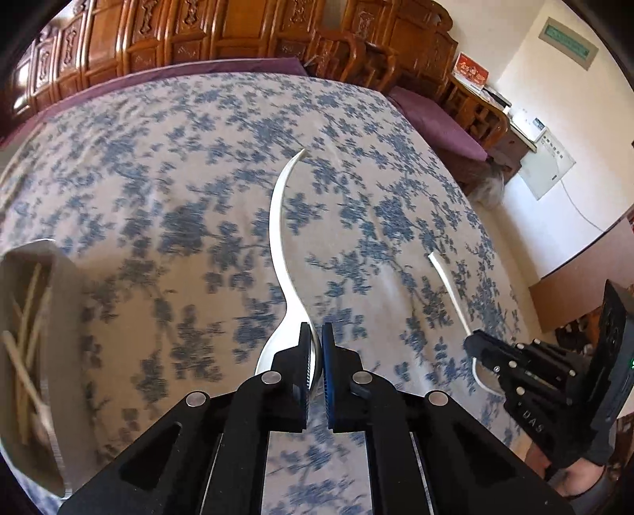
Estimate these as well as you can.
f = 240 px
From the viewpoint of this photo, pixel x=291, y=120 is 13.0 in away.
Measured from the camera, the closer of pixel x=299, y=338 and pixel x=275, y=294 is pixel x=299, y=338.
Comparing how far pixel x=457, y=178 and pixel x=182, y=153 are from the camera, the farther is pixel x=457, y=178.
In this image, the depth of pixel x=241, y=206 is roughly 9.0 in.
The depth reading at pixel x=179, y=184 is 8.8 in.
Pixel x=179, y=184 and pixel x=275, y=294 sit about 6.5 in from each other.
